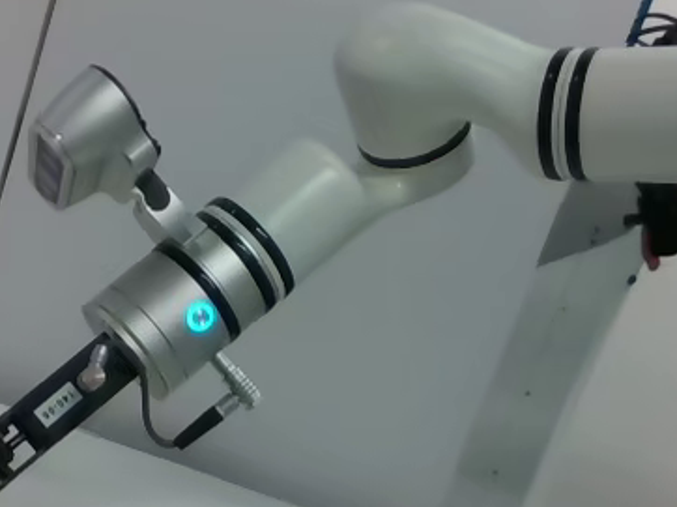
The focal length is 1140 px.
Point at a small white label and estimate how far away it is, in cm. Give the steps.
Pixel: (64, 399)
Opposite edges: (39, 420), (76, 388)
Size in the image = √((76 - 39)² + (420 - 388)²) = 49 px
Real size ≈ 2.2 cm
Distance = focal length · real size / size in the image = 1140 · 2.2 / 49 = 51.2 cm
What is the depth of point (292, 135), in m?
0.799
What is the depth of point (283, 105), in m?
0.793
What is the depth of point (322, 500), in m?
0.846
